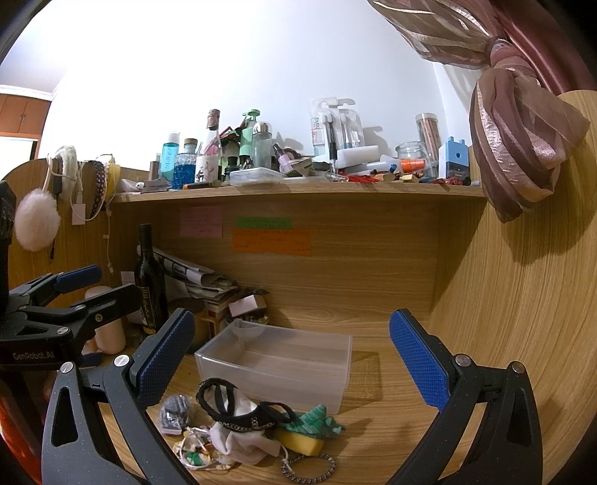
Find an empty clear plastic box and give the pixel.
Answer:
(276,364)

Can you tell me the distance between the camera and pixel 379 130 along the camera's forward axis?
19.29 inches

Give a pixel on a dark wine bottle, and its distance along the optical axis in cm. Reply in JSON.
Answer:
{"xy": [149, 276], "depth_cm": 41.3}

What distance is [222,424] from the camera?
0.726ft

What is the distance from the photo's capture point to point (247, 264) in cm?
59.0

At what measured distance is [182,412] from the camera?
0.245m

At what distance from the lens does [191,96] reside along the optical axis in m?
0.580

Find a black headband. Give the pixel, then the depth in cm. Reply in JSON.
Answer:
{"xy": [231, 406], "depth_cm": 24.2}

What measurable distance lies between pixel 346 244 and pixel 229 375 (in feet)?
1.232

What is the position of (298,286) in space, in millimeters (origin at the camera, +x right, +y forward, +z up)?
(14, 568, -96)

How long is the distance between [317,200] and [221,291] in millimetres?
305

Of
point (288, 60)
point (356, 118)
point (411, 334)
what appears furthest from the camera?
point (288, 60)

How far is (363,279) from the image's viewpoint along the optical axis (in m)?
0.531

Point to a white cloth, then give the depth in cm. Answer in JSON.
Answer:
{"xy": [243, 440], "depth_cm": 19.5}

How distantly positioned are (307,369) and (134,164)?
0.857 m

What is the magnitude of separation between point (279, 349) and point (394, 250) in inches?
13.57

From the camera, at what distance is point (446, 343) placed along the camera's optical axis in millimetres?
370

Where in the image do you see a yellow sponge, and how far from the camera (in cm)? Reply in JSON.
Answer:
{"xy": [298, 440], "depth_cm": 21.4}

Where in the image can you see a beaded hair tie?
(309, 466)

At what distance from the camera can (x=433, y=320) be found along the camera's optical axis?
18.28 inches

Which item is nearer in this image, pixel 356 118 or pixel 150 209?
pixel 356 118

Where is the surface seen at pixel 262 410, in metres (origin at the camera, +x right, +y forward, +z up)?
(-0.037, 0.223, -0.194)

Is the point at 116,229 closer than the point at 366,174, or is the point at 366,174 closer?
the point at 366,174
